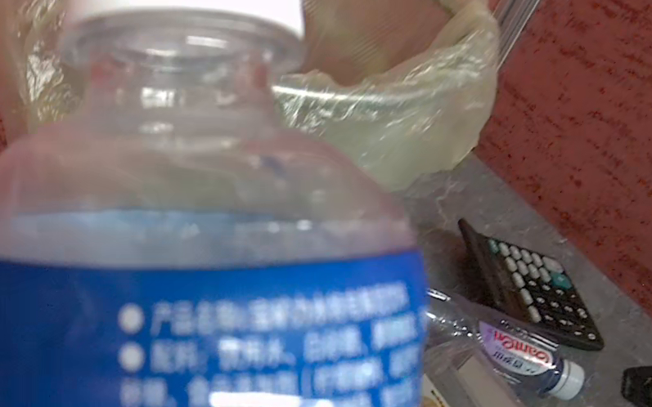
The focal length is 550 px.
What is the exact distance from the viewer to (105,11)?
58 mm

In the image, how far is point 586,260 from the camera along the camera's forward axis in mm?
787

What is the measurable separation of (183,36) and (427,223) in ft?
2.235

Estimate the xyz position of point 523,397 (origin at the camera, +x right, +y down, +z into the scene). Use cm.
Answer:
(17.4, 17.3, 58.6)

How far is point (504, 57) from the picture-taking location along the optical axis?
91.9cm

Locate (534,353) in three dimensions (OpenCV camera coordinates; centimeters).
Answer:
(17.1, 12.5, 55.3)

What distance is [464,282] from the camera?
0.674 m

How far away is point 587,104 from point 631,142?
0.223 ft

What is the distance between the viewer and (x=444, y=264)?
26.90 inches

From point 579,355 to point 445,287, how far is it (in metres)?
0.139

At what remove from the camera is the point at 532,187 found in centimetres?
91.0

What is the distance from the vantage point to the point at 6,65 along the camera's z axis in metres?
0.245

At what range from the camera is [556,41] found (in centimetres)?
86.1

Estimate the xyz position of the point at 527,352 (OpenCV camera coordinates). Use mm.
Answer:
(166, 125, 552)

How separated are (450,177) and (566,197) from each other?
16.5 centimetres

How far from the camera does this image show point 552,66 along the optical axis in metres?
0.867
